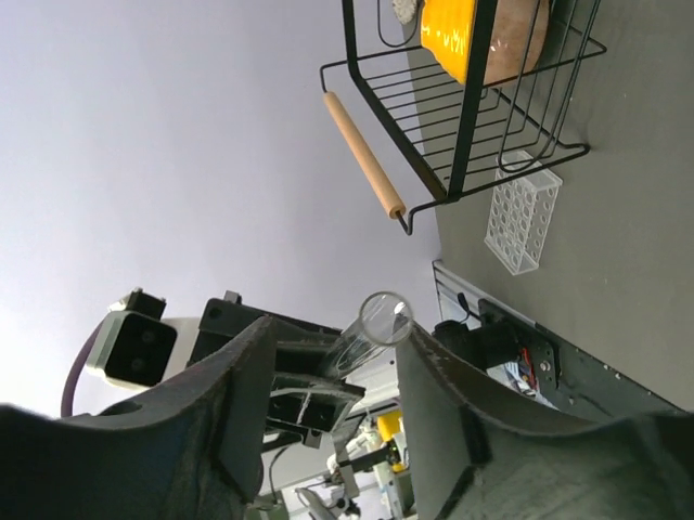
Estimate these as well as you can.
1. Determine the distance from point x=267, y=193 to point x=317, y=316.
(a) 65 centimeters
(b) 28 centimeters
(c) 18 centimeters
(d) 43 centimeters
(b) 28 centimeters
2. What's the 3D distance point x=53, y=372 to point x=35, y=271?
(a) 10 centimeters
(b) 21 centimeters
(b) 21 centimeters
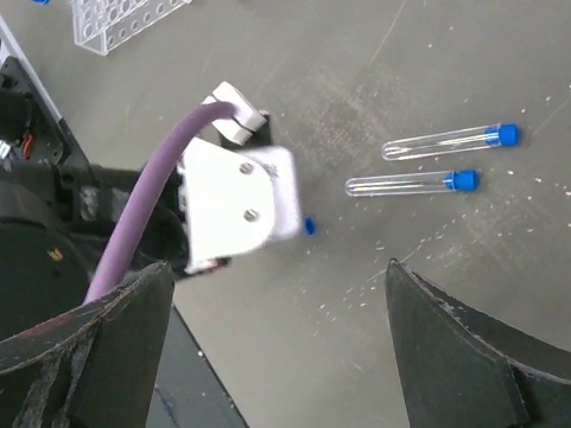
3. Determine the distance from point x=553, y=163 to point x=537, y=422.
(a) 25 centimeters
(b) 68 centimeters
(c) 48 centimeters
(d) 35 centimeters
(a) 25 centimeters
4. What's the 3D distance point x=232, y=65 to point x=457, y=6?
(a) 19 centimeters
(b) 4 centimeters
(c) 6 centimeters
(d) 11 centimeters
(a) 19 centimeters
